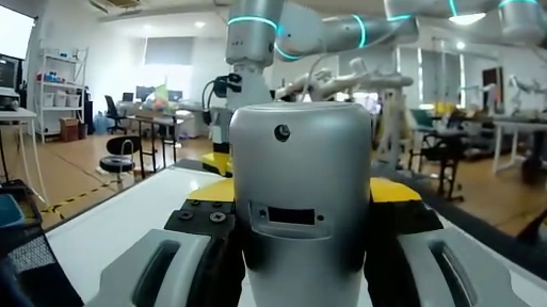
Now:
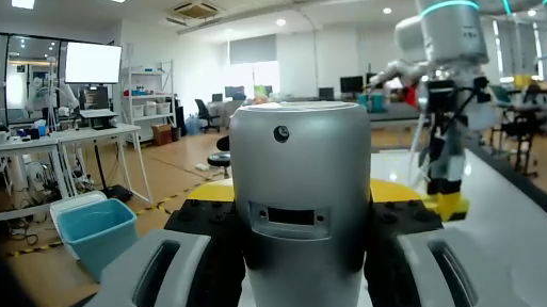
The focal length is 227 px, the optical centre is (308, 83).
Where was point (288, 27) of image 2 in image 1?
[206, 30]
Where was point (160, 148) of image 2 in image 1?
[66, 145]
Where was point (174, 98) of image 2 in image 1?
[84, 91]
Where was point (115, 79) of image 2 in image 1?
[23, 55]
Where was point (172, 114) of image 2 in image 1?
[80, 108]
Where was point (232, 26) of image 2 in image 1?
[152, 21]
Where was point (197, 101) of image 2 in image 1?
[107, 98]
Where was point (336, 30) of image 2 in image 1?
hidden
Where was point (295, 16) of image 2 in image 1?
[215, 20]
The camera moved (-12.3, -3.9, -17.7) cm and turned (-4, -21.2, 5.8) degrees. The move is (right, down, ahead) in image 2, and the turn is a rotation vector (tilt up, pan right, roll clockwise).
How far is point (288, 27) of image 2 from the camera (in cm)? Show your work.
In image 1: (206, 30)
Lens distortion: too large to triangulate
Depth ≈ 523.9 cm
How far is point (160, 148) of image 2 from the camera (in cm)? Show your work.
In image 1: (66, 145)
Lens distortion: too large to triangulate
Depth ≈ 329.6 cm
